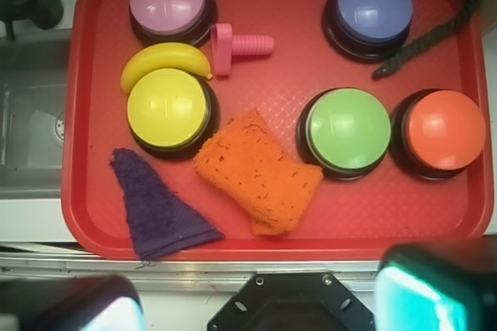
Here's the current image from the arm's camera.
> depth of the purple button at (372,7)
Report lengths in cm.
27.9 cm
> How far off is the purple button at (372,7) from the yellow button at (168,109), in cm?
20.9 cm
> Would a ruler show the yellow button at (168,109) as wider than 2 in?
yes
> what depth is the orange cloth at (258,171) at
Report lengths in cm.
26.3 cm
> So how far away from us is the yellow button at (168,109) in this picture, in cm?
26.3 cm
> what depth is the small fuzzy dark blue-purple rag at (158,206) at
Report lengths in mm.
275 mm
